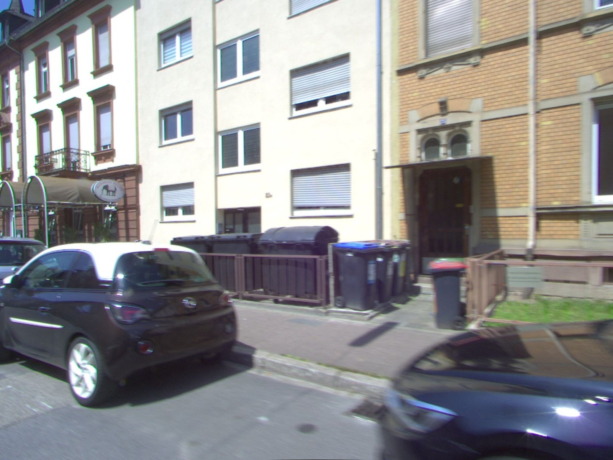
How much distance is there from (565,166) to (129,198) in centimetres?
1448

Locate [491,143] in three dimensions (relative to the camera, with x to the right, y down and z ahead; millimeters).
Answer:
(3886, -1744, 7817)

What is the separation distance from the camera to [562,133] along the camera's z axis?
7038mm

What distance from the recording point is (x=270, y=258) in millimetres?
7169

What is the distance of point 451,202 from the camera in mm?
8458

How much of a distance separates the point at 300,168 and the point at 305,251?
4278 millimetres

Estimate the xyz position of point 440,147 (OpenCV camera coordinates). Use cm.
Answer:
(310, -183, 862)

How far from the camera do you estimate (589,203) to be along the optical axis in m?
6.77

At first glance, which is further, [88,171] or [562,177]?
[88,171]

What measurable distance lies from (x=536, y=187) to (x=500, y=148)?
103cm

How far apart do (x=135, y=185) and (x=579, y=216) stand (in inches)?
567

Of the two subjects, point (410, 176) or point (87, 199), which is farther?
point (87, 199)

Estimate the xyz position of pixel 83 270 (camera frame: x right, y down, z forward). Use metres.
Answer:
(-2.17, 0.38, 3.72)

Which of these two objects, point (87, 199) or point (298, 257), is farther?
point (87, 199)

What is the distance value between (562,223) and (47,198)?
15.5 meters

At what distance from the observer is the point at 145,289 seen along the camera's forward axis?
12.1 ft

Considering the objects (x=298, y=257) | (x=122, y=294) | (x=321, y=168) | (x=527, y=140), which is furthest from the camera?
(x=321, y=168)

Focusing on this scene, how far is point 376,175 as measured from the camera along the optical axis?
364 inches

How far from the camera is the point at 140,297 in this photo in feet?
12.0

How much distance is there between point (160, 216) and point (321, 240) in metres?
9.46

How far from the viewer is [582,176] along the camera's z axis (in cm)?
682

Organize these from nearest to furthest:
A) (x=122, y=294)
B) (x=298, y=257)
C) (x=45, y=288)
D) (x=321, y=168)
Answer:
(x=122, y=294) < (x=45, y=288) < (x=298, y=257) < (x=321, y=168)

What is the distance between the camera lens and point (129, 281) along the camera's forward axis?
3.76 metres
